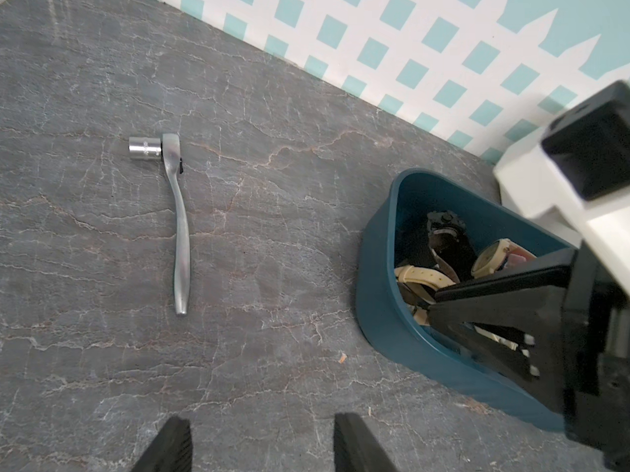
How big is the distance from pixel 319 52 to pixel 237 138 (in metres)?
0.209

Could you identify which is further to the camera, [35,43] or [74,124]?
[35,43]

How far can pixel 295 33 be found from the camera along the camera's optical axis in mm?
450

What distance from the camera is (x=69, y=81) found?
27.5 centimetres

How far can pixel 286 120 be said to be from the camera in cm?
38.1

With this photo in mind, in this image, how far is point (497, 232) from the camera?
366 mm

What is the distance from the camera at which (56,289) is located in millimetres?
192

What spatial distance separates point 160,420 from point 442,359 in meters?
0.190

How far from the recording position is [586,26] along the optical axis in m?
0.440

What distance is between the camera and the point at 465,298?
239mm

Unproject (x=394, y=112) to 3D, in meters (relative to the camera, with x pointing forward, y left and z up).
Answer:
(0.524, -0.111, 0.170)

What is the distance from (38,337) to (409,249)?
29.2 cm

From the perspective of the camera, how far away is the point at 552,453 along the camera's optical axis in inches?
12.60

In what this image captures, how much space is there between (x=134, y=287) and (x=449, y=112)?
1.577 feet

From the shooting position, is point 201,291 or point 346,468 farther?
point 201,291

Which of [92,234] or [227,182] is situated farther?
[227,182]

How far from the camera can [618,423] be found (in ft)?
0.542

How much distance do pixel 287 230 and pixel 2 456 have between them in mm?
238

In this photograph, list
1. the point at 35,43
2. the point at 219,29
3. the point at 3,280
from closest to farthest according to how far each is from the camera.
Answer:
the point at 3,280, the point at 35,43, the point at 219,29

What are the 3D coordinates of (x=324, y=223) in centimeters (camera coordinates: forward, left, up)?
(33.0, -0.7, 1.1)

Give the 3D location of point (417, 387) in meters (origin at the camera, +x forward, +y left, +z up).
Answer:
(0.288, -0.081, -0.117)

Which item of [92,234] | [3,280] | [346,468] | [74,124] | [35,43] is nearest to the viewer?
[346,468]

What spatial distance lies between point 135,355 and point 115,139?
178 millimetres
